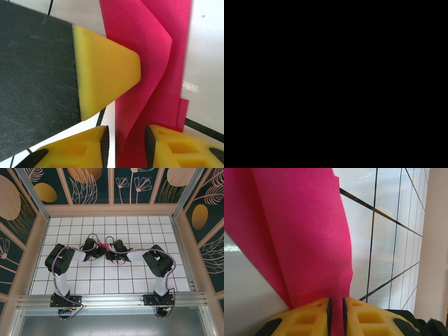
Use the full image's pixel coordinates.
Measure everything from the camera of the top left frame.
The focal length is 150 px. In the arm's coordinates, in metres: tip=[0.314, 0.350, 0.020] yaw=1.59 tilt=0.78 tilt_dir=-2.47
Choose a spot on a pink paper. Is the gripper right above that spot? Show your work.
Pink paper: pixel (155, 39)
Going straight down, the gripper lands at: (130, 131)
Error right in the picture ≈ 0.020 m
Error up in the picture ≈ 0.054 m
Picture right, in the arm's axes = (cos(yaw), sin(yaw)) = (cos(1.59), sin(1.59)) = (-0.019, 1.000)
Picture up, in the arm's axes = (-sin(yaw), cos(yaw)) = (-1.000, -0.019)
Move = error right * picture right + error up * picture up = 0.020 * (-0.019, 1.000) + 0.054 * (-1.000, -0.019) = (-0.054, 0.019) m
Target = tip + move = (0.314, 0.350) + (-0.054, 0.019) = (0.260, 0.369) m
Length of the move = sqrt((-0.054)^2 + 0.019^2) = 0.057 m
Lined up (within 0.02 m)? 0.057 >= 0.02, so no
